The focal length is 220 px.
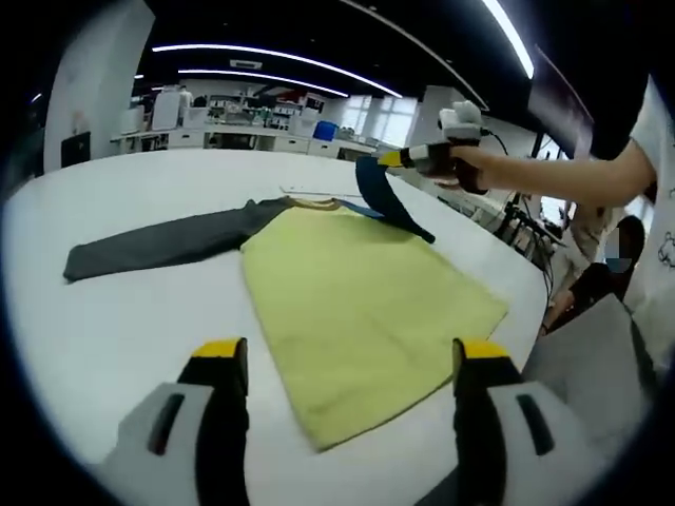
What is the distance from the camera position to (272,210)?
1.320ft

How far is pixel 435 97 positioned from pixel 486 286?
472.2 centimetres

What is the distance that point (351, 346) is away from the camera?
0.655 feet

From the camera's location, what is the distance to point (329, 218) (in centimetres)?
43.4

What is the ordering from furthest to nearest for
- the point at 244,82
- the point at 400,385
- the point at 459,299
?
the point at 244,82 > the point at 459,299 > the point at 400,385

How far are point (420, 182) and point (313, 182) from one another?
366.0 centimetres

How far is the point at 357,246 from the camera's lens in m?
0.37

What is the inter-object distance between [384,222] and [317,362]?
0.37 meters

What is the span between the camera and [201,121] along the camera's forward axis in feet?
5.38

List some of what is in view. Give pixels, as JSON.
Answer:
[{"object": "table", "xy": [127, 316]}]

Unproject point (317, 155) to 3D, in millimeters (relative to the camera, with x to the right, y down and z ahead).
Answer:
(-336, -1086, 2423)

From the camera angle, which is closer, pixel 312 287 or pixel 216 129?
pixel 312 287

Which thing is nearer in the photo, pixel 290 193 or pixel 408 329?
pixel 408 329

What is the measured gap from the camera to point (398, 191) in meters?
0.86

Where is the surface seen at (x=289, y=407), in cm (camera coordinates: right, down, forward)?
(-4.3, 11.9, 13.2)

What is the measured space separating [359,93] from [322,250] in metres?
7.05

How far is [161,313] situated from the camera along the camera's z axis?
0.519ft

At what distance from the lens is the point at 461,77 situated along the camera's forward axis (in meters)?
2.67
